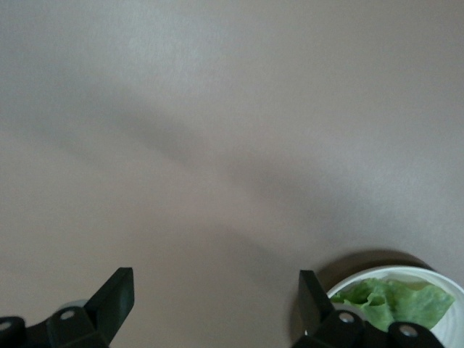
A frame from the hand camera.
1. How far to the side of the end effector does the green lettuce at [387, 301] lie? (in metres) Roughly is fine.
About 0.18 metres right, I think.
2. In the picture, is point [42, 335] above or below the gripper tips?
Point [42, 335] appears below the gripper tips in the picture.
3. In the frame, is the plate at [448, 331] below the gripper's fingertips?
Yes.
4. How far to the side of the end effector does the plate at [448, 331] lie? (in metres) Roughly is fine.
About 0.26 metres right, I think.
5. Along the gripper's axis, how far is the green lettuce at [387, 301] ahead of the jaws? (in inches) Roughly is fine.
Roughly 6 inches.
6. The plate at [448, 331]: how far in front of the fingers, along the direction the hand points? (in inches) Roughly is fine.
Roughly 6 inches ahead of the tips.
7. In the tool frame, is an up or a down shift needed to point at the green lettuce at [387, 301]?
It's down.
